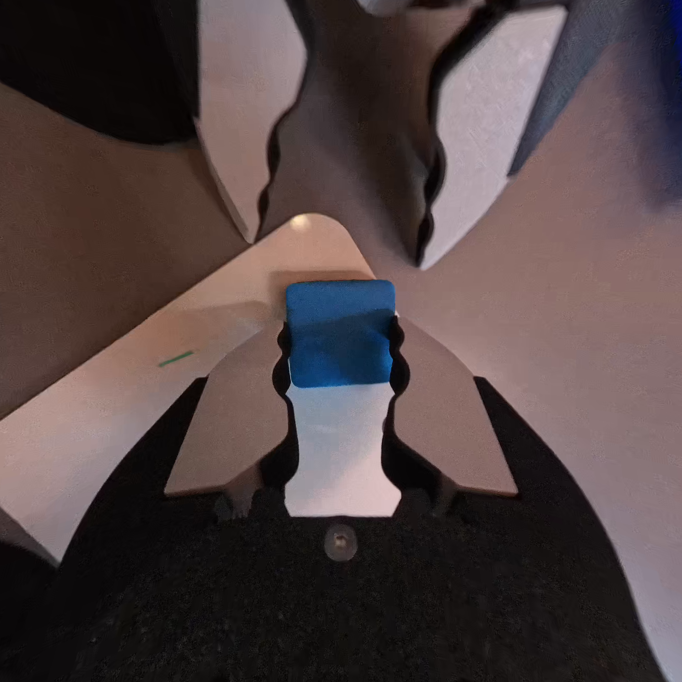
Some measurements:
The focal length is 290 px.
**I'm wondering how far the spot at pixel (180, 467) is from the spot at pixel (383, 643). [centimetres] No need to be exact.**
5

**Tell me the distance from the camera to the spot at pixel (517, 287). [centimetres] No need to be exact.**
16

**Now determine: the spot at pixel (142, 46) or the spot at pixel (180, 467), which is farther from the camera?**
spot at pixel (142, 46)

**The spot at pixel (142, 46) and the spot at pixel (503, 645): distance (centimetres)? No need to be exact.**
20

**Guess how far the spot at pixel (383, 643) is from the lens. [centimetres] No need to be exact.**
4

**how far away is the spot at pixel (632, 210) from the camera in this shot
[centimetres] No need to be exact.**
16

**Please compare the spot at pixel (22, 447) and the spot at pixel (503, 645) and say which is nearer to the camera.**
spot at pixel (503, 645)

